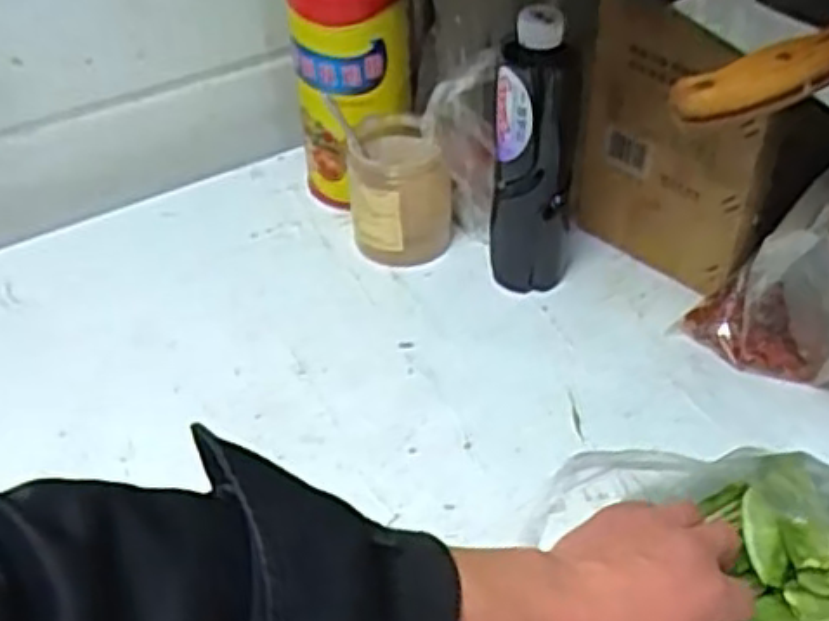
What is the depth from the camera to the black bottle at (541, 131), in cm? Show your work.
Opposite edges: (541, 3), (530, 292)
Real span across the line of sight ≈ 22.1 cm
Span in pixels = √((541 − 530)² + (292 − 3)²) = 289 px
Focal length ≈ 1020 px
Distance from the camera = focal length × real span ÷ span in pixels = 1020 × 22.1 ÷ 289 = 78.0 cm
